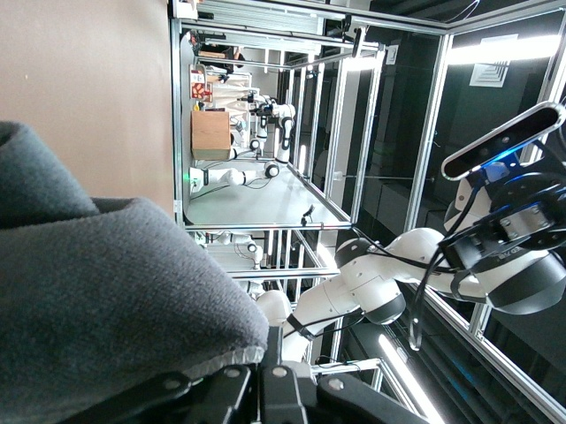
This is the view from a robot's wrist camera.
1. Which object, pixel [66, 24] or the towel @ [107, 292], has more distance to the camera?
pixel [66, 24]
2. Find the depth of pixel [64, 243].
about 11.7 cm
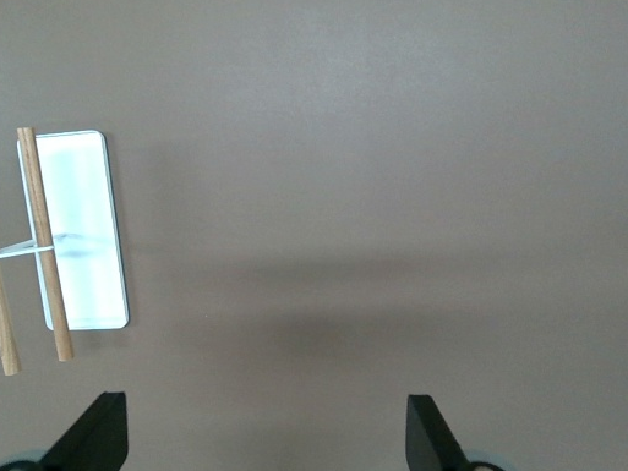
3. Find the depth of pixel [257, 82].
about 51.7 cm
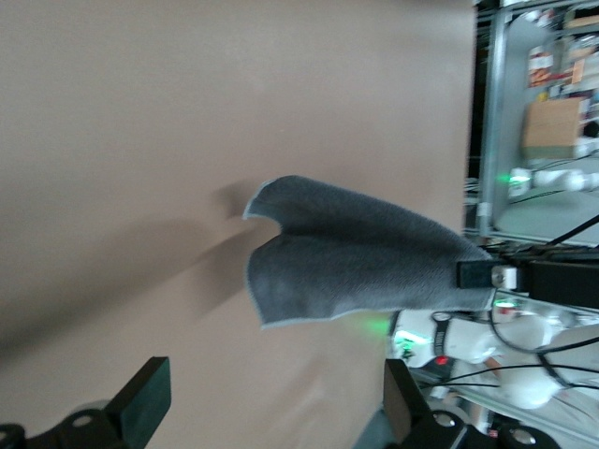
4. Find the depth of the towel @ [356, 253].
about 38.5 cm
